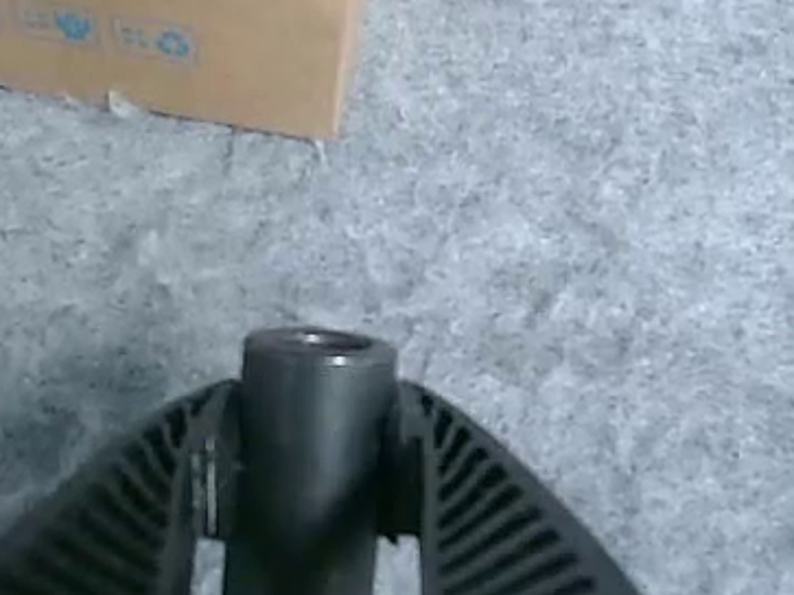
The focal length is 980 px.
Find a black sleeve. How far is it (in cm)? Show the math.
Pixel: (300, 517)
Edges: (216, 480), (381, 502)
Span in pixels = √((381 − 216)² + (502 − 480)²) = 166 px
True span ≈ 2.1 cm
Depth = focal length × true span ÷ span in pixels = 980 × 2.1 ÷ 166 = 12.4 cm
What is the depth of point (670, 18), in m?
0.268
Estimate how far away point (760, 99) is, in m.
0.253
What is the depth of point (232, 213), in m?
0.220
